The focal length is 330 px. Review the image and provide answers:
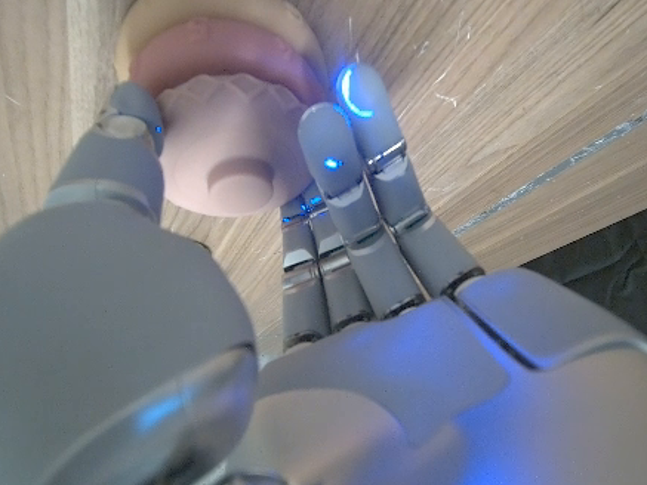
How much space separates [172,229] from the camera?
0.28 m

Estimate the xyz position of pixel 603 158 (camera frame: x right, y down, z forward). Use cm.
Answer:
(25.6, -7.0, 28.7)

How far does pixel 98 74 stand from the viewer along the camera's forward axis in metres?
0.16

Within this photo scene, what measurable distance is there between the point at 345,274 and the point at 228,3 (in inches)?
3.76

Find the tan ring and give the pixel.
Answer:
(196, 6)

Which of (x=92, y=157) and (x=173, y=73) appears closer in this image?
(x=92, y=157)

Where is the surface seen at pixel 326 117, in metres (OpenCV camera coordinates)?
(0.001, -0.034, 0.098)

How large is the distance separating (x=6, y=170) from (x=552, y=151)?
376 mm

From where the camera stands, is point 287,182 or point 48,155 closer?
point 287,182

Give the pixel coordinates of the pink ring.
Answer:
[237,133]

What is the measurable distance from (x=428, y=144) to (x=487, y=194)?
11.7 centimetres

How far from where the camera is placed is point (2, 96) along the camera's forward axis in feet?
0.52

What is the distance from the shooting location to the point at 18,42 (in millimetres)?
141

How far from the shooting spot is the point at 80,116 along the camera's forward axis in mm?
174

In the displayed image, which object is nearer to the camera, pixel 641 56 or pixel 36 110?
pixel 36 110

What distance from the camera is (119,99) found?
10.2 centimetres

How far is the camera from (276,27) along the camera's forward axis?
4.80 inches

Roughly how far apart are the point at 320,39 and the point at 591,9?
0.14 metres

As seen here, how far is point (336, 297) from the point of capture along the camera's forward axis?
11.9 centimetres
